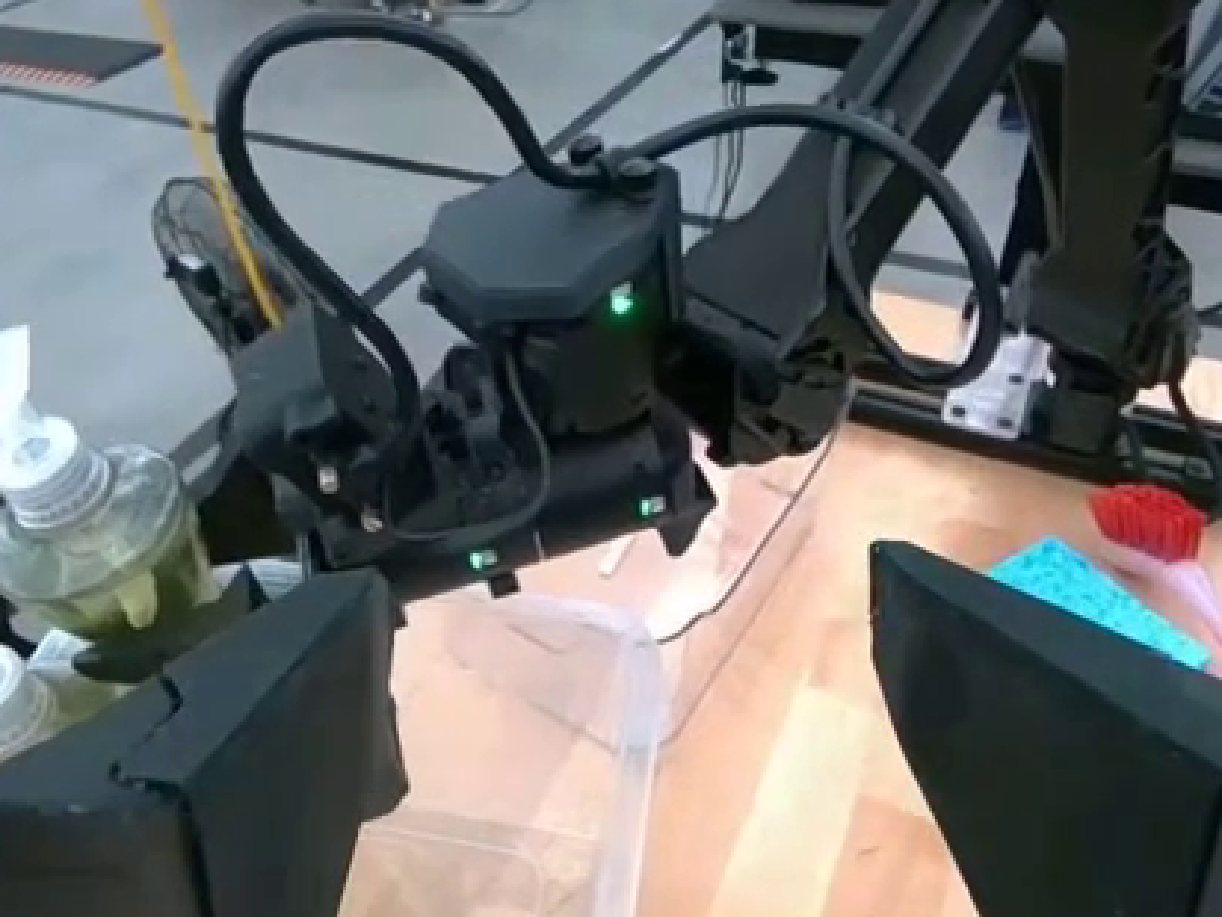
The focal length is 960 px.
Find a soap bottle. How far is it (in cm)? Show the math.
Position in the image: (93, 554)
Edges: (6, 595), (142, 446)
Apparent span = √((142 − 6)² + (595 − 446)²) = 202 px
Real span ≈ 5.9 cm
Distance = focal length × real span ÷ apparent span = 960 × 5.9 ÷ 202 = 28.0 cm
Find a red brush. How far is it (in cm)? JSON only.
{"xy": [1152, 525], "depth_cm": 55.8}
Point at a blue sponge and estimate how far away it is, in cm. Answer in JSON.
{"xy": [1045, 569], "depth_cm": 55.7}
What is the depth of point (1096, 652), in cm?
7.5
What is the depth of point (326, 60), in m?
3.96
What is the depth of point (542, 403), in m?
0.29
